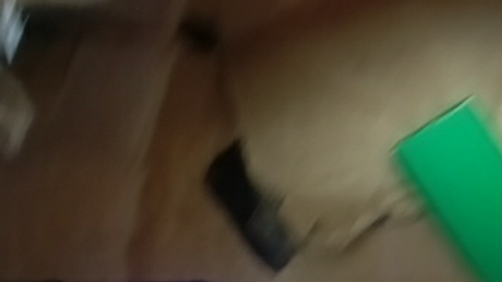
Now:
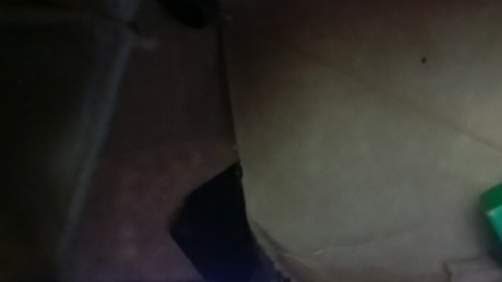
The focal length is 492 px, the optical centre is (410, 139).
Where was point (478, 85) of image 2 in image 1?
[393, 80]
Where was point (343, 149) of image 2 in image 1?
[311, 125]
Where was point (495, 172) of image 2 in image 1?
[405, 133]
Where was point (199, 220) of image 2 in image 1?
[219, 175]
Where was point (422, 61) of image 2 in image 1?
[358, 67]
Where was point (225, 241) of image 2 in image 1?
[236, 187]
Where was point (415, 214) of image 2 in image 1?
[358, 162]
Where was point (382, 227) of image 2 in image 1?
[338, 172]
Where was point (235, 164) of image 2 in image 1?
[237, 139]
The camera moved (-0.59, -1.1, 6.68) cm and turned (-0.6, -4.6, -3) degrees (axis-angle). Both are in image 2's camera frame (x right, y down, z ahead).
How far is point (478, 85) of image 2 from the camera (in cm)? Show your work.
Match in image 1: (393, 80)
Lens distortion: small
Without the rotation = (393, 80) rotated by (0.6, 4.6, 3) degrees = (436, 75)
Shift in x = 436 - 478 = -42 px
Pixels from centre = 436 - 410 = 26 px
Depth = (focal length * move right - pixels from centre * move ahead) / shift = (492 * (-0.59) - 26 * 6.68) / (-42) = (-290.28 - 173.68) / (-42) = -463.96 / (-42) = 11.0 cm
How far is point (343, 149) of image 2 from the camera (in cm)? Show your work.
Match in image 1: (311, 125)
Lens distortion: small
Without the rotation = (311, 125) rotated by (0.6, 4.6, 3) degrees = (352, 116)
Shift in y = 116 - 149 = -33 px
Pixels from centre = 116 - 139 = -23 px
Depth = (focal length * move down - pixels from centre * move ahead) / shift = (492 * (-1.1) - (-23) * 6.68) / (-33) = (-541.2 - (-153.64)) / (-33) = -387.56 / (-33) = 11.7 cm
